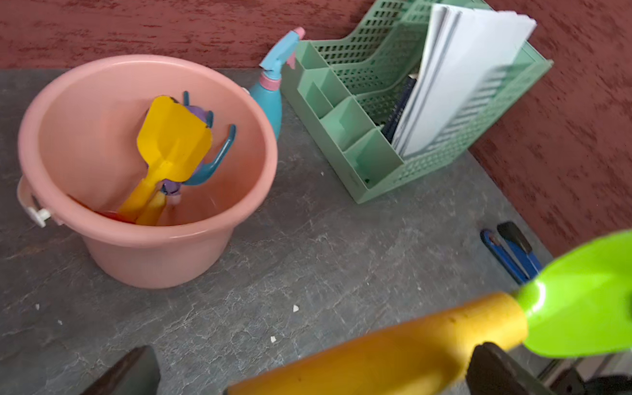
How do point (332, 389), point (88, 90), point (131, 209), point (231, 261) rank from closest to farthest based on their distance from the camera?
point (332, 389), point (88, 90), point (131, 209), point (231, 261)

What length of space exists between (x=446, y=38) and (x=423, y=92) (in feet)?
0.273

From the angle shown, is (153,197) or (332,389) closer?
(332,389)

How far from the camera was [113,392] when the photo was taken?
0.255ft

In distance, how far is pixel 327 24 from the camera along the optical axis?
72.8cm

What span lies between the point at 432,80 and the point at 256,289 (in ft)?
1.350

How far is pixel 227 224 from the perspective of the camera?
0.281 metres

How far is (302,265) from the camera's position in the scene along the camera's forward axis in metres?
0.493

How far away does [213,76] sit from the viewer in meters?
0.363

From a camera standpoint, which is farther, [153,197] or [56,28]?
[56,28]

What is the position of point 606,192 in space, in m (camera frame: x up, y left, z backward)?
(0.011, -0.573, -0.648)

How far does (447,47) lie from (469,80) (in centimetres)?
10.9

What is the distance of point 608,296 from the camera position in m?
0.134

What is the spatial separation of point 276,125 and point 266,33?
0.920ft

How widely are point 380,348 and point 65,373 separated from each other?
1.246 ft

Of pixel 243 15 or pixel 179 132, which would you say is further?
pixel 243 15

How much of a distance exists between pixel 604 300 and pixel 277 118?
437 millimetres

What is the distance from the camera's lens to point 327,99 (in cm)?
66.7

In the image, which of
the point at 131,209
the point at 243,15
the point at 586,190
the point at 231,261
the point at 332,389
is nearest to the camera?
the point at 332,389

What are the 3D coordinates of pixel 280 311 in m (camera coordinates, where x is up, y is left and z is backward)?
(-0.141, 0.048, -0.445)

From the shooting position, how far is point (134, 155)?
0.402 m

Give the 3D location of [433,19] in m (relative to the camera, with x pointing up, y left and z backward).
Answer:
(0.258, -0.181, -0.487)

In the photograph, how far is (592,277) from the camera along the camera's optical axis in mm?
129
